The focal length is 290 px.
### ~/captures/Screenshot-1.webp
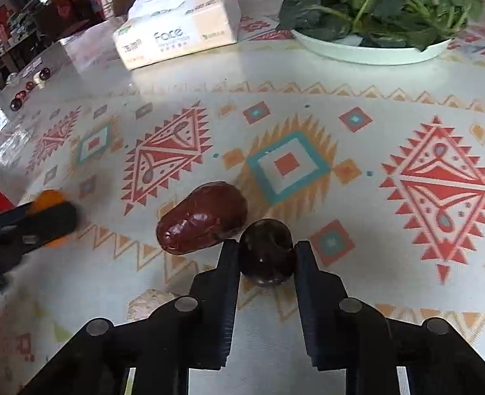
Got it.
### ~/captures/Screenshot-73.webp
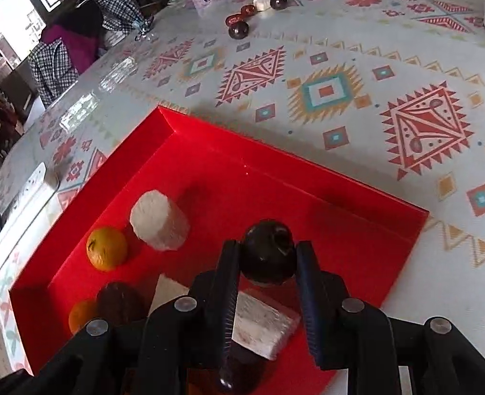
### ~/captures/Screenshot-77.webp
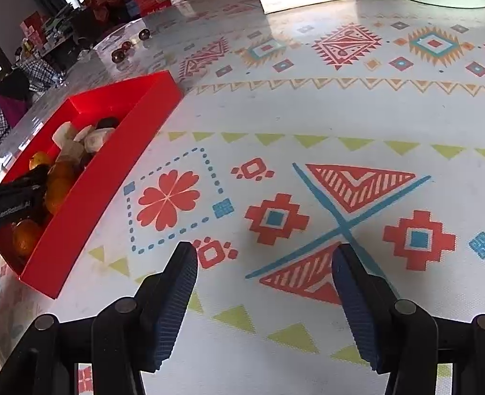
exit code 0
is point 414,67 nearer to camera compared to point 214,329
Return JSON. {"estimate": false}
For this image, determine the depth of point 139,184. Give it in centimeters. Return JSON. {"estimate_cm": 23.0}
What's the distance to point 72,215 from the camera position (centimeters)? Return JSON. {"estimate_cm": 20.0}
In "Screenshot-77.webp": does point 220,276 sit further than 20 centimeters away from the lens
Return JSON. {"estimate": false}
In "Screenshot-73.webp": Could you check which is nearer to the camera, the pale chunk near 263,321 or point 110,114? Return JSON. {"estimate": "pale chunk near 263,321"}
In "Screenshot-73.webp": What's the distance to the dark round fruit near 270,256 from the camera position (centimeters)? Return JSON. {"estimate_cm": 11.6}
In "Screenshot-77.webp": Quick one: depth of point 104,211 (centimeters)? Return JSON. {"estimate_cm": 22.8}
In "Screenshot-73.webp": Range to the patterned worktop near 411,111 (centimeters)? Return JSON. {"estimate_cm": 19.1}
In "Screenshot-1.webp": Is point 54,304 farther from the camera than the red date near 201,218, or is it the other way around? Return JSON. {"estimate": "point 54,304"}
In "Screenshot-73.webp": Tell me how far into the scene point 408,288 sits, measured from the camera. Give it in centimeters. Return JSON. {"estimate_cm": 13.3}
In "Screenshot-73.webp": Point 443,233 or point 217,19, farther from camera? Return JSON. {"estimate": "point 217,19"}
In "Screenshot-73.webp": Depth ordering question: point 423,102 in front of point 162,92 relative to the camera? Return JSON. {"estimate": true}
